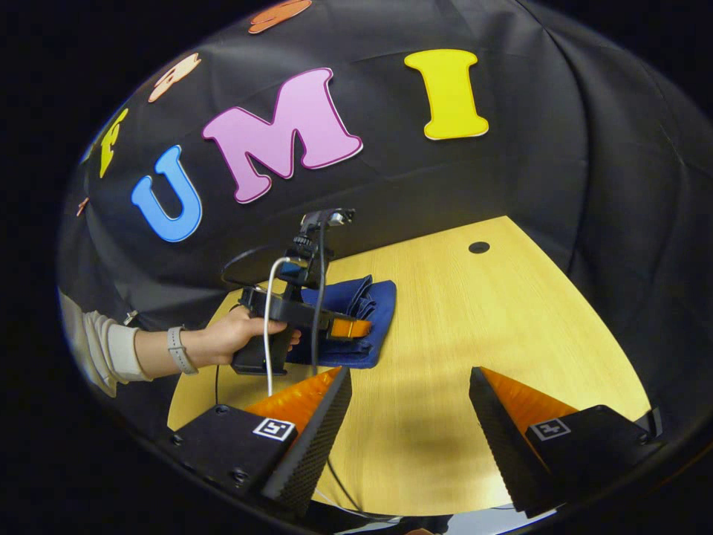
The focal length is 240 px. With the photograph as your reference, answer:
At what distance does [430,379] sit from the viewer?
313 mm

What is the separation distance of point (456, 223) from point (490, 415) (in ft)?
2.08

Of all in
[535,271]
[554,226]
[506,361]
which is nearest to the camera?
[506,361]

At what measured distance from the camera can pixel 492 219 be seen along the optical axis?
23.64 inches

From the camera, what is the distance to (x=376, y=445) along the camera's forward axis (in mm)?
250

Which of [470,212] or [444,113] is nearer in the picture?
[444,113]

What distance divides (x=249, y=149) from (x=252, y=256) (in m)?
0.40

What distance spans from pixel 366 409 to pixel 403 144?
0.62m

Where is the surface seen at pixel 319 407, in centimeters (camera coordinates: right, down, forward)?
(-2.2, 7.7, 9.7)

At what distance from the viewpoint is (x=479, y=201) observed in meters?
0.57

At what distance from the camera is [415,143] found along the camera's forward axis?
487 mm

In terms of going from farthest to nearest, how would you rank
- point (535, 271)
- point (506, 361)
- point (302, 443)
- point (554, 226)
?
1. point (554, 226)
2. point (535, 271)
3. point (506, 361)
4. point (302, 443)

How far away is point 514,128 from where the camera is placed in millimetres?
400

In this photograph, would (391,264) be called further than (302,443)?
Yes

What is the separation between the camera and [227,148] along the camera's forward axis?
49.2cm

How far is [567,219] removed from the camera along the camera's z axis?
0.49 metres

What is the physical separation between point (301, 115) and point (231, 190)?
0.964 feet

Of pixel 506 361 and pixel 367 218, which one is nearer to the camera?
pixel 506 361

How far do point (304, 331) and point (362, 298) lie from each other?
0.481 feet

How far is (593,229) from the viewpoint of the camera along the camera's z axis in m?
0.41

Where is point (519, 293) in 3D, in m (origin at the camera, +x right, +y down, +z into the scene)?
(0.297, 0.053, 0.360)

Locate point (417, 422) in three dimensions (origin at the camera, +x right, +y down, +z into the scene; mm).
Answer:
(74, 247, 259)

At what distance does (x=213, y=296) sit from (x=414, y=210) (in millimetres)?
900
